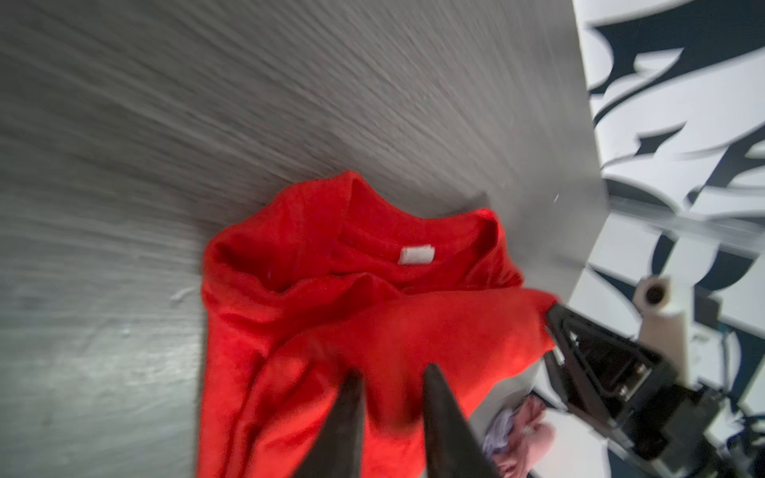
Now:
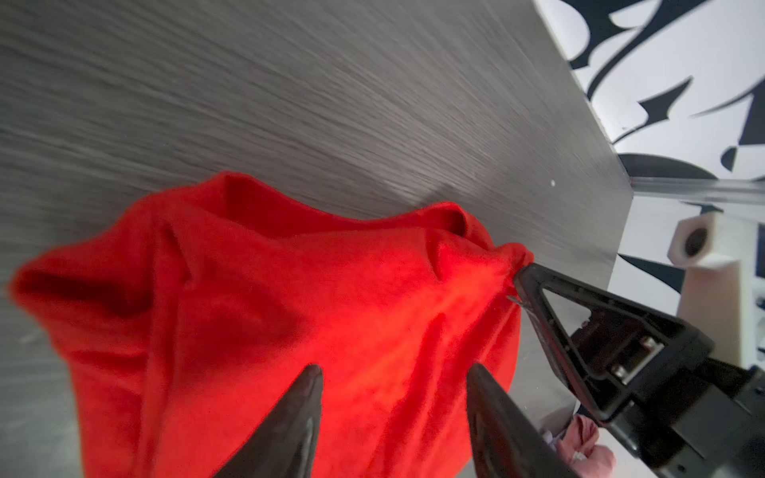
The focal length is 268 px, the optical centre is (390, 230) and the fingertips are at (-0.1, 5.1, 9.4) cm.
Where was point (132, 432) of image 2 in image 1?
[246, 382]
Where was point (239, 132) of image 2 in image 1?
[352, 132]
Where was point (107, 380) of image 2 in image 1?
[240, 337]
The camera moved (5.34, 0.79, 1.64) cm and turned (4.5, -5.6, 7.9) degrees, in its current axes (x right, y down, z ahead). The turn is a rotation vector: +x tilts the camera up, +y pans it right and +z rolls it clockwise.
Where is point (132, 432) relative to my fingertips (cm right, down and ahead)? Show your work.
Same point in image 1: (246, 382)
Lens distortion: small
Without the rotation = (246, 382) rotated by (-4.5, 5.6, -7.9) degrees = (295, 421)
Parallax in x = 295 − 132 = 163 px
Pixels from centre = 295 − 390 = -95 px
Depth = (focal length × move right − pixels from centre × move ahead) ÷ parallax = (268 × 5.34 − (-95) × 1.64) ÷ 163 = (1431.12 − (-155.8)) ÷ 163 = 1586.92 ÷ 163 = 9.7 cm
Right of the camera ≈ -9.4 cm
Down from the camera ≈ 6.9 cm
Offset = (right, down, depth) − fingertips = (-9.4, 6.9, 9.7) − (-0.1, 5.1, 9.4) = (-9.3, 1.8, 0.3) cm
Between the fingers? no
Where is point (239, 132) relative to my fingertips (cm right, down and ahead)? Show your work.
Same point in image 1: (352, 132)
Lens distortion: small
Without the rotation = (352, 132) rotated by (-4.5, 5.6, -7.9) degrees = (368, 160)
Parallax in x = 368 − 239 = 129 px
Pixels from centre = 368 − 390 = -22 px
Depth = (focal length × move right − pixels from centre × move ahead) ÷ parallax = (268 × 5.34 − (-22) × 1.64) ÷ 129 = (1431.12 − (-36.08)) ÷ 129 = 1467.2 ÷ 129 = 11.4 cm
Right of the camera ≈ -6.5 cm
Down from the camera ≈ -3.9 cm
Offset = (right, down, depth) − fingertips = (-6.5, -3.9, 11.4) − (-0.1, 5.1, 9.4) = (-6.4, -9.0, 2.0) cm
Between the fingers? no
